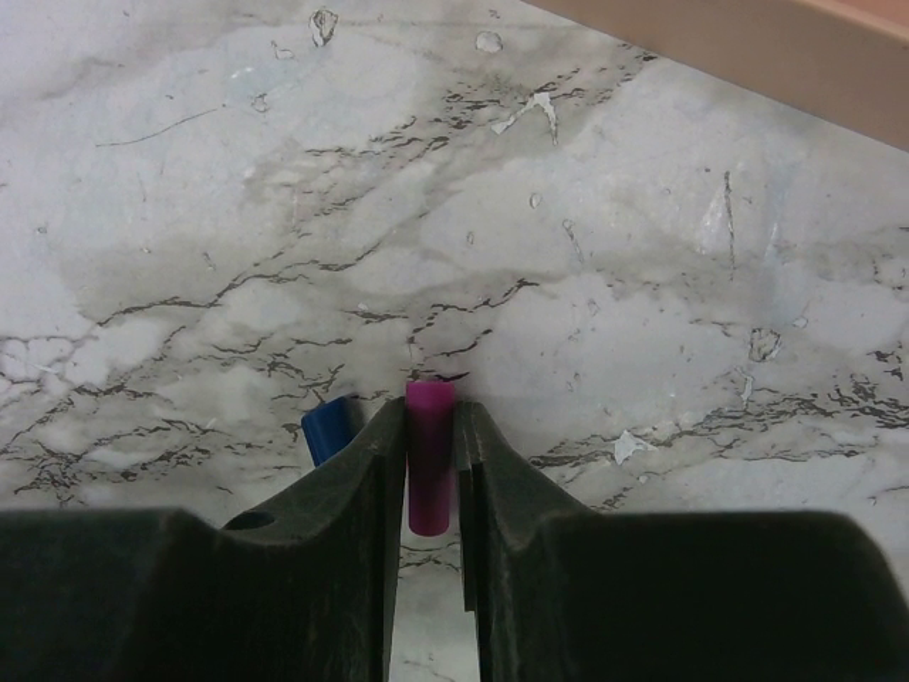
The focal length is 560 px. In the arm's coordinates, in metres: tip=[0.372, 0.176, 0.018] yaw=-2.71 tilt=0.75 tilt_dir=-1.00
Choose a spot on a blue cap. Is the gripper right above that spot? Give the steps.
Blue cap: at (327, 425)
Going straight down, the gripper lands at: (431, 412)
Error right in the picture ≈ -0.027 m
Error up in the picture ≈ -0.004 m
Picture right, in the arm's axes = (cos(yaw), sin(yaw)) = (cos(-2.71), sin(-2.71)) = (-0.908, -0.418)
Picture up, in the arm's axes = (-sin(yaw), cos(yaw)) = (0.418, -0.908)
Move = error right * picture right + error up * picture up = -0.027 * (-0.908, -0.418) + (-0.004) * (0.418, -0.908) = (0.023, 0.015) m
Target = tip + move = (0.372, 0.176) + (0.023, 0.015) = (0.395, 0.191) m
Distance to move = sqrt(0.023^2 + 0.015^2) = 0.027 m
Lined up (within 0.02 m)? 0.027 >= 0.02, so no
